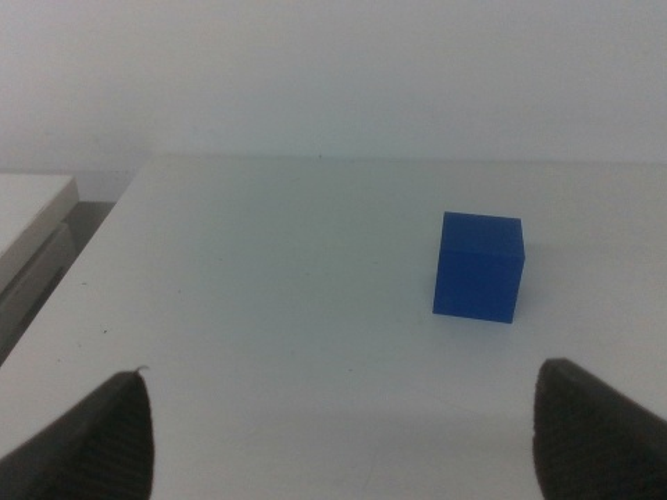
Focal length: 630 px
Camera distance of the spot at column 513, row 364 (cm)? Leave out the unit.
37.2
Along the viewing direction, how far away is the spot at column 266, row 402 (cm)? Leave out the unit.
34.6
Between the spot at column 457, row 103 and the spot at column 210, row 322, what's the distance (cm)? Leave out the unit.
32.7
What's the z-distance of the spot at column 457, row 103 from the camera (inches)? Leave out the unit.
23.3
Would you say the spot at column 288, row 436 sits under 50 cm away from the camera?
yes
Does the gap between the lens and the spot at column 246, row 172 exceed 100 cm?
no
